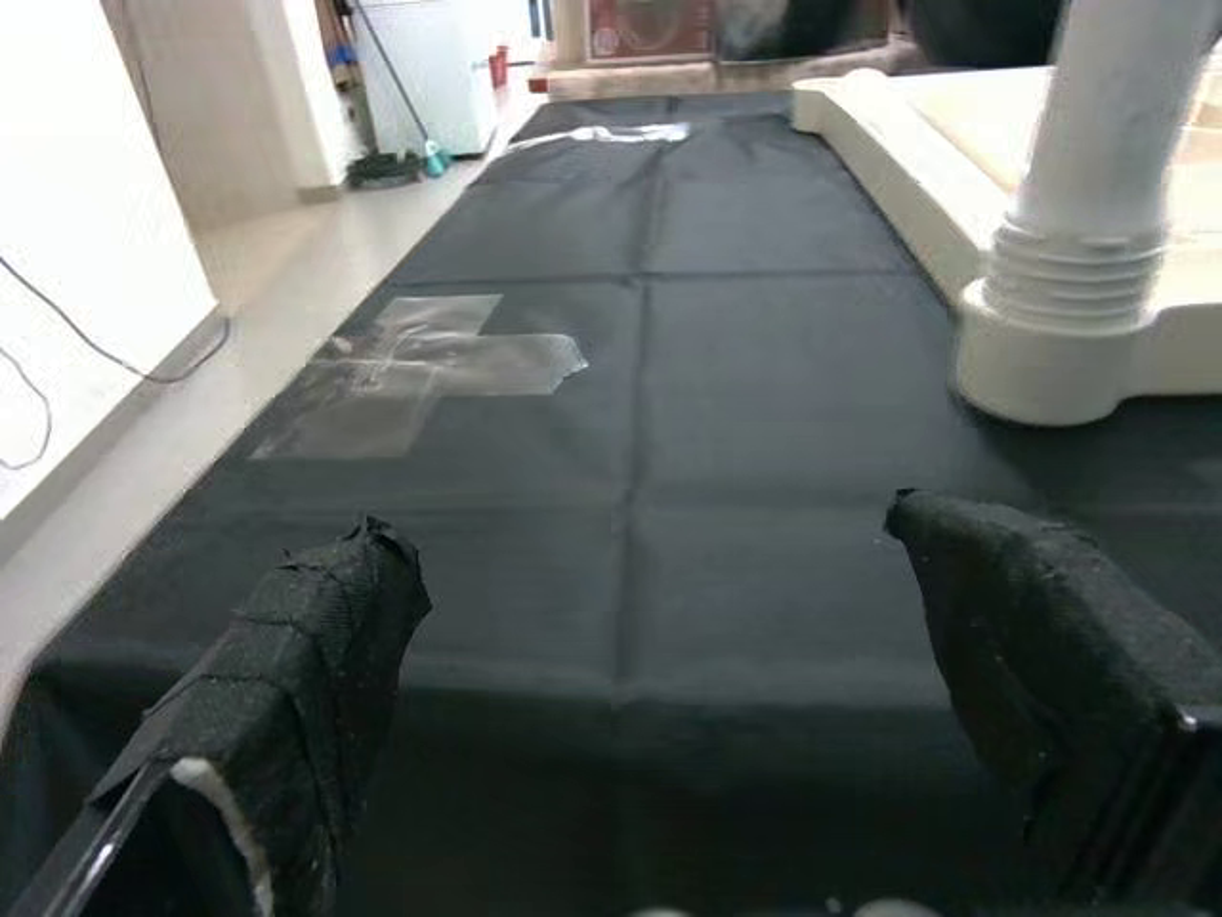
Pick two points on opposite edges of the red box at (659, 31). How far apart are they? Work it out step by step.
Actual span ≈ 18.1 cm
Endpoints: (587, 31), (713, 31)
Apparent span = 713 − 587 = 126 px
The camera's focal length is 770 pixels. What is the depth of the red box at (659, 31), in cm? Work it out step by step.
Depth = focal length × actual span / apparent span = 770 × 18.1 / 126 = 110.6 cm
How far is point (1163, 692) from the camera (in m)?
0.061
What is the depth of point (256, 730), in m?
0.062
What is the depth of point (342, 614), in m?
0.078
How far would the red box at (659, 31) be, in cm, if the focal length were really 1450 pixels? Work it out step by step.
Depth = focal length × actual span / apparent span = 1450 × 18.1 / 126 = 208.3 cm
